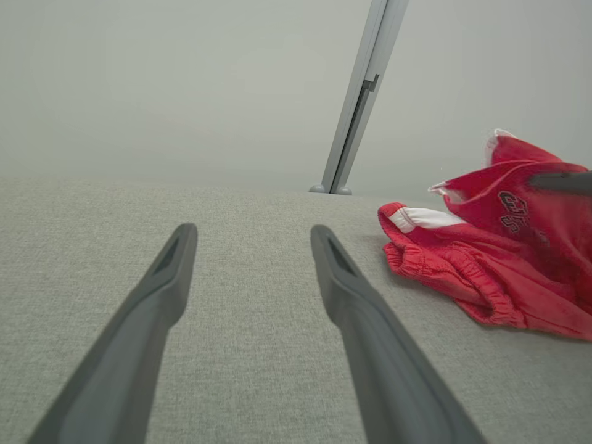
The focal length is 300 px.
I need to know which of pixel (504, 51) and pixel (119, 87) is farther from the camera.
(A) pixel (504, 51)
(B) pixel (119, 87)
(A)
Pixel (139, 197) or pixel (259, 310): which one is farther away from the camera?
(A) pixel (139, 197)
(B) pixel (259, 310)
(A)
Checking: how far is pixel (259, 310) from pixel (137, 302)?
(A) 162 mm
(B) 88 mm
(A)
Does pixel (142, 103) appear closer to the camera than pixel (572, 192) in this picture?
(A) Yes
(B) No
(B)
What's the camera's distance to pixel (137, 302)?
(A) 24 mm
(B) 14 mm
(C) 41 mm
(D) 69 mm
(D)
What distance is there between pixel (139, 197) and pixel (142, 103)?
(A) 332 mm
(B) 1083 mm
(C) 1956 mm
(D) 599 mm
(A)
